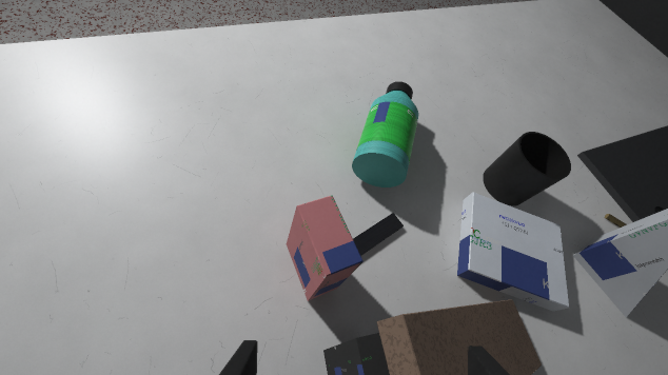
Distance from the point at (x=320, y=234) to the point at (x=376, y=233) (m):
0.103
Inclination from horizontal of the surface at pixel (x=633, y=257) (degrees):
90
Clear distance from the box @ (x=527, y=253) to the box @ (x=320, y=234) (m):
0.114
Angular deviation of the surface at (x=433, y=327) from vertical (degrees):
55
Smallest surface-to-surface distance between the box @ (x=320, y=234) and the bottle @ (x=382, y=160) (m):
0.072
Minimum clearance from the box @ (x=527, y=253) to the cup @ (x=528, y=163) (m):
0.015
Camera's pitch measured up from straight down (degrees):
32
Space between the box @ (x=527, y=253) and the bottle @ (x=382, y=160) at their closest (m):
0.074
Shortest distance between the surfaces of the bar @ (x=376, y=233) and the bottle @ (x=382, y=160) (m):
0.026
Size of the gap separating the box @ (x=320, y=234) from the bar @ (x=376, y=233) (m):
0.018
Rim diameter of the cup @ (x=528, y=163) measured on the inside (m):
0.052
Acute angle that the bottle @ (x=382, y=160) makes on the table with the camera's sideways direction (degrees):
73
